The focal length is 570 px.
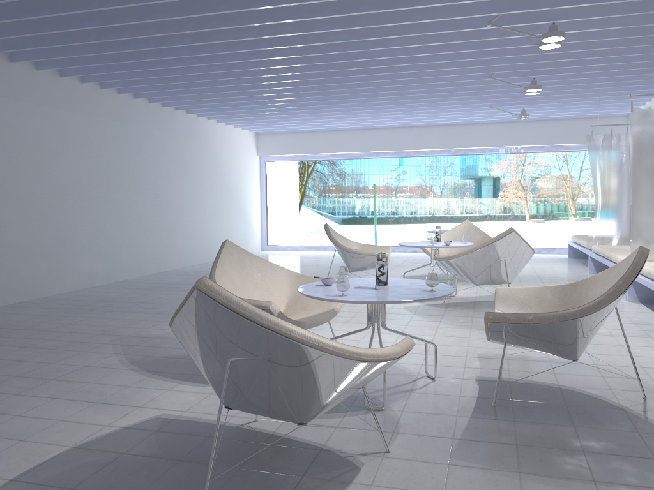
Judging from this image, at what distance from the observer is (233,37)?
5055mm

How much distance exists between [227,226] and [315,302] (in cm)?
711

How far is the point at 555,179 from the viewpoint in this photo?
1192 centimetres

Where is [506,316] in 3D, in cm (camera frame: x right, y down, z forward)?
(82, 32, 258)

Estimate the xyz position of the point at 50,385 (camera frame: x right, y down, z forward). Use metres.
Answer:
(-1.53, 0.78, 3.12)

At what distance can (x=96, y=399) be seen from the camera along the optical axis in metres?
2.89

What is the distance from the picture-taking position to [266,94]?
759 cm

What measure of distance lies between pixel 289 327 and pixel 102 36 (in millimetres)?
4313

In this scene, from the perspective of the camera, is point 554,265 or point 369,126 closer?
point 554,265

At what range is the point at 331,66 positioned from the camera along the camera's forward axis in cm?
625

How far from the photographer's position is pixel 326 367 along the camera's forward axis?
182cm

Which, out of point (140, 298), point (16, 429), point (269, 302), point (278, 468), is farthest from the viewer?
point (140, 298)

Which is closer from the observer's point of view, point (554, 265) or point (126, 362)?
point (126, 362)

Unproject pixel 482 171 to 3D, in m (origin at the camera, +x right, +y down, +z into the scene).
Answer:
(3.38, -1.60, 12.32)

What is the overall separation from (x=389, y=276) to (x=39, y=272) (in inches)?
166

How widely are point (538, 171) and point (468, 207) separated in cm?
162

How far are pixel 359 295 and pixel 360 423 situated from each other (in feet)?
1.99

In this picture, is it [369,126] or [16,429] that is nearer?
[16,429]

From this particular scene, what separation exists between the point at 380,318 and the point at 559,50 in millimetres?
4023

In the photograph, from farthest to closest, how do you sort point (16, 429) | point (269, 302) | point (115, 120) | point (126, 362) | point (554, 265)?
point (554, 265)
point (115, 120)
point (126, 362)
point (269, 302)
point (16, 429)

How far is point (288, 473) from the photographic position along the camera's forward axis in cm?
207

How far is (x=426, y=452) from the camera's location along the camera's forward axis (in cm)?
223

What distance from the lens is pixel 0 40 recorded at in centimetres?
533
